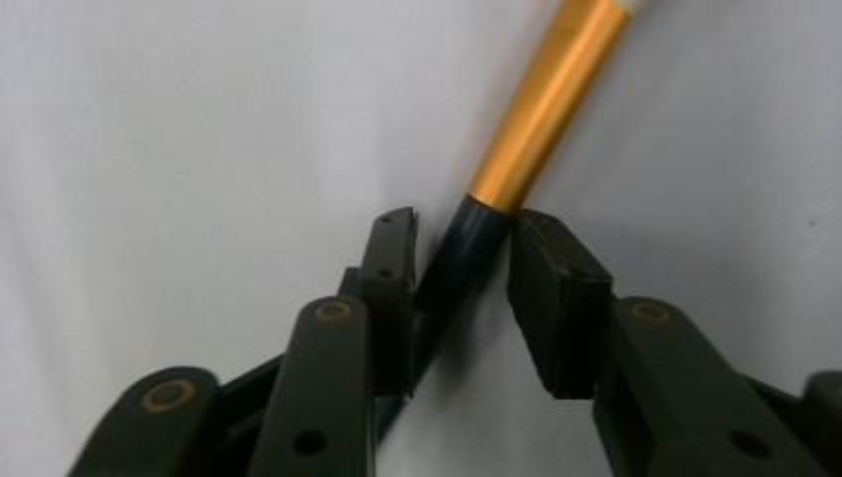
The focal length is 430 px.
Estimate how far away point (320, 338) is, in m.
0.061
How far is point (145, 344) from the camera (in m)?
0.127
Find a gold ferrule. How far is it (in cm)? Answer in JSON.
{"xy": [580, 38], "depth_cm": 8.9}
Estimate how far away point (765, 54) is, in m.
0.092
